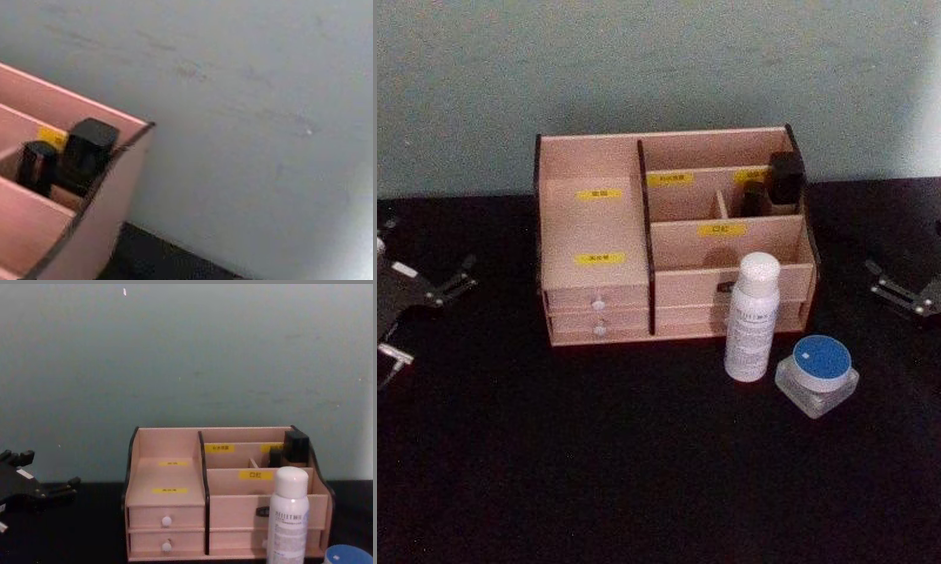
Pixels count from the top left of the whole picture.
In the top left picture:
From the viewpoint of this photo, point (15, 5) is 47 centimeters away.
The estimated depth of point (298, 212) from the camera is 46 centimeters.
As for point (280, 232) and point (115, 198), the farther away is point (280, 232).
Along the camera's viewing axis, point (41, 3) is 47 centimeters out.
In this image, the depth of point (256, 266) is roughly 49 centimeters.
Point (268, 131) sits 45 centimeters from the camera.
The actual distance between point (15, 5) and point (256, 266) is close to 36 centimeters.
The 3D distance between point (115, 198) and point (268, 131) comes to 17 centimeters.
